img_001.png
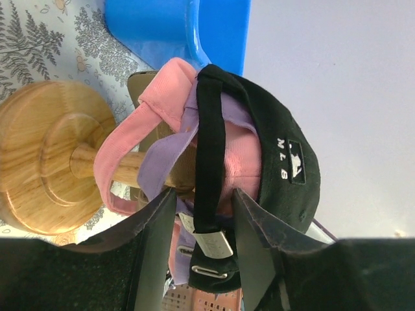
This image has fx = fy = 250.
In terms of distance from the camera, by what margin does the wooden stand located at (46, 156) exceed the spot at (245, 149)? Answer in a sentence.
It's 63 mm deeper.

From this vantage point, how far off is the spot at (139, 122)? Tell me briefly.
Estimated at 158 mm.

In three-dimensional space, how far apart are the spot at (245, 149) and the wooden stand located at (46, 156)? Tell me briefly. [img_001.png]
Best guess: 176 mm.

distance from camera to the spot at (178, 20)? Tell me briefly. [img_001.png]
About 254 mm from the camera.

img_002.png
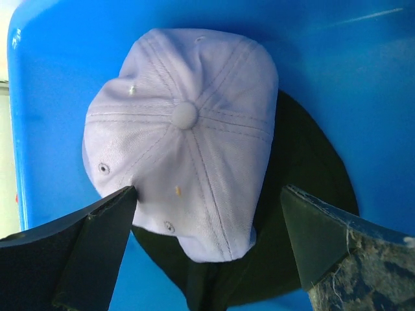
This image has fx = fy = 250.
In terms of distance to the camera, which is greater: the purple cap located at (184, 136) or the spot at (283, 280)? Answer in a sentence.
The spot at (283, 280) lies farther out.

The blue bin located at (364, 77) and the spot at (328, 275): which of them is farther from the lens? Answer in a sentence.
The blue bin located at (364, 77) is the more distant one.

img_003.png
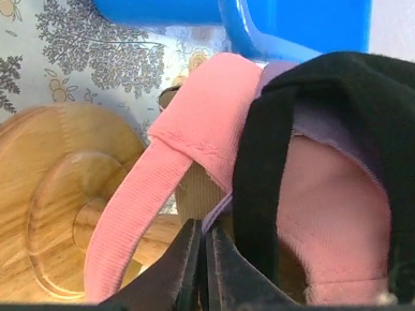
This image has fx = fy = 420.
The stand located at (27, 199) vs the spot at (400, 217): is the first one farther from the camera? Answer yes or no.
Yes.

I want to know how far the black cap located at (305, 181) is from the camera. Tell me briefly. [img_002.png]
Around 193 mm.

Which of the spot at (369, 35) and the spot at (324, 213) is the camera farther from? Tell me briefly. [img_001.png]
The spot at (324, 213), by depth.

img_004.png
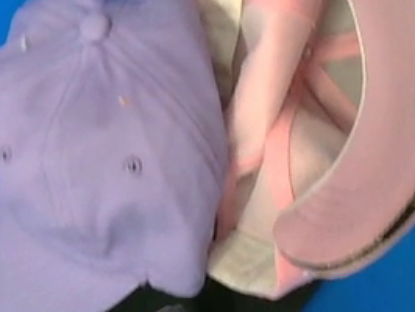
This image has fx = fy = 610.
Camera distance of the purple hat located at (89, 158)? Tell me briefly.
Close to 293 mm.

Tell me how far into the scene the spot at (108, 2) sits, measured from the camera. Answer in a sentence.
It's 315 mm away.

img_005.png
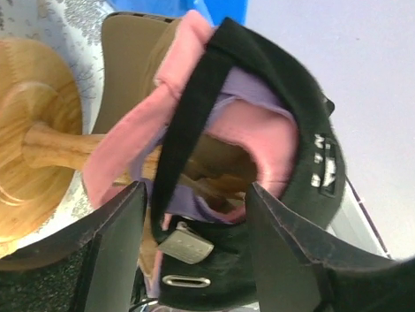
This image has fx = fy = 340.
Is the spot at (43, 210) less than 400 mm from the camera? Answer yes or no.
Yes.

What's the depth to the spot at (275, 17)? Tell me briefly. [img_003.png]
563 mm or so.

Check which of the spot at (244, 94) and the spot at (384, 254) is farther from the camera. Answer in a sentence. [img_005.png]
My answer is the spot at (384, 254).

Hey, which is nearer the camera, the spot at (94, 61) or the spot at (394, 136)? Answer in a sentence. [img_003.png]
The closer one is the spot at (394, 136).

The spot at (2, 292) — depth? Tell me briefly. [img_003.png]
Somewhere near 220 mm.

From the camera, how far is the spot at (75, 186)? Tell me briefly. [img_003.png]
Estimated at 254 mm.

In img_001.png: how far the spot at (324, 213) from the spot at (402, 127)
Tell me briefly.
Around 360 mm.

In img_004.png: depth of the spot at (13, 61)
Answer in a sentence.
I'd estimate 317 mm.

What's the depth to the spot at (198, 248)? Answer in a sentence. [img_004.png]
That's 314 mm.

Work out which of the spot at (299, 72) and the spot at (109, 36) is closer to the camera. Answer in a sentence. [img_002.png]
I'd say the spot at (299, 72).

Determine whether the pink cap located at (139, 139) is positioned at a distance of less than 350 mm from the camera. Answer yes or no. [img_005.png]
Yes.

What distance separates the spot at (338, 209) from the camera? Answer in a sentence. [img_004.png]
The camera is 163 mm from the spot at (338, 209).

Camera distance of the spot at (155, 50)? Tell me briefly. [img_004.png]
Estimated at 295 mm.

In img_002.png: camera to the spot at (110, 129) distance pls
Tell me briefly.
Close to 156 mm.

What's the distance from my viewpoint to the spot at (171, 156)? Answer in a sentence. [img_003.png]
I'd say 147 mm.

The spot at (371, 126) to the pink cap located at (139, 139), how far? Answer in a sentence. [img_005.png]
My estimate is 801 mm.

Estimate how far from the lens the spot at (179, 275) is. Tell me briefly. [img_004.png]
Depth: 325 mm.

